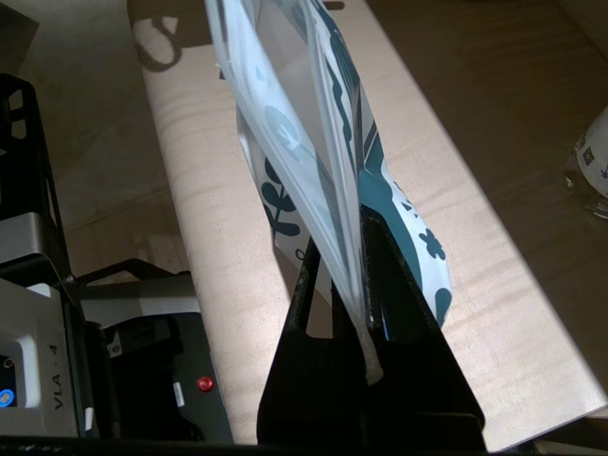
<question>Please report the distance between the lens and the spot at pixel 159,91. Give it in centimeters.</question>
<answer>The estimated depth of the spot at pixel 159,91 from the camera is 34.3cm.</answer>
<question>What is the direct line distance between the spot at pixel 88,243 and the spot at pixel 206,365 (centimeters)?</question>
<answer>Between the spot at pixel 88,243 and the spot at pixel 206,365, the distance is 60.0cm.</answer>
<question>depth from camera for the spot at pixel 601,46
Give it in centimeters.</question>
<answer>The camera sees the spot at pixel 601,46 at a depth of 32.0cm.</answer>
